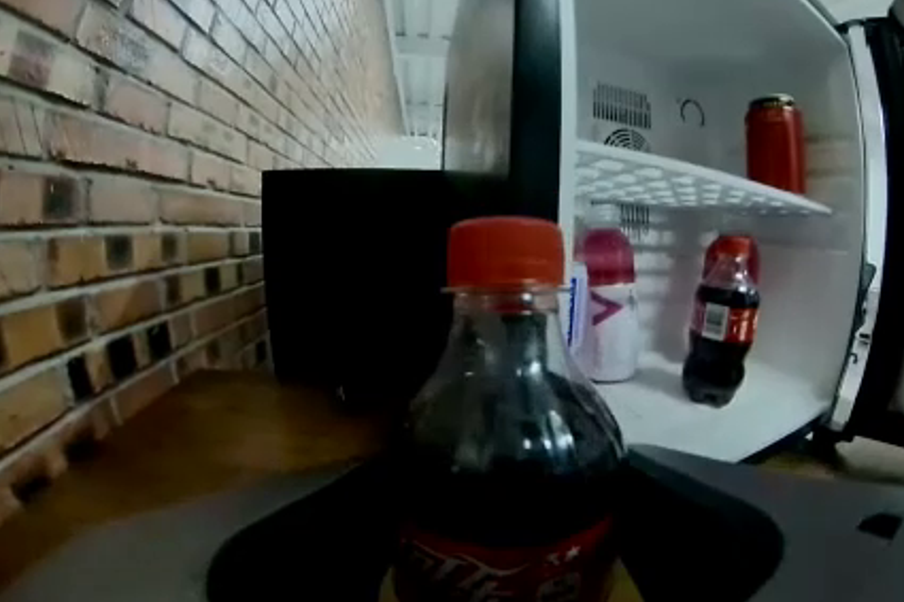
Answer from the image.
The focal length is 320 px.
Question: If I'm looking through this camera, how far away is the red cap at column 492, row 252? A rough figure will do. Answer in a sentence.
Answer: The camera is separated from the red cap at column 492, row 252 by 3 inches.

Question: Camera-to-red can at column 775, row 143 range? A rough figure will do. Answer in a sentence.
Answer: In camera coordinates, the red can at column 775, row 143 has a depth of 10 inches.

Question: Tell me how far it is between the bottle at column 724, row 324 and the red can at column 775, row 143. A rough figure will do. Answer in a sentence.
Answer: Measured in 3D, the distance from the bottle at column 724, row 324 to the red can at column 775, row 143 is 8 inches.

